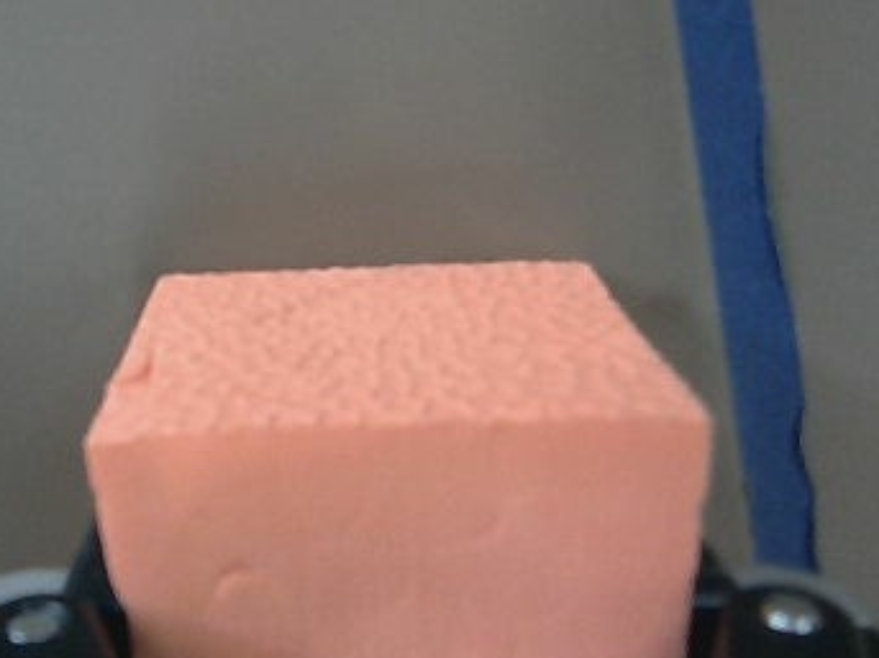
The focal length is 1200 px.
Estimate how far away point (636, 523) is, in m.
0.112
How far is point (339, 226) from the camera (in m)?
0.169
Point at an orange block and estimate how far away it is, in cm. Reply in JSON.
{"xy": [401, 495], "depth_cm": 11.2}
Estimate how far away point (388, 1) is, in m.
0.162
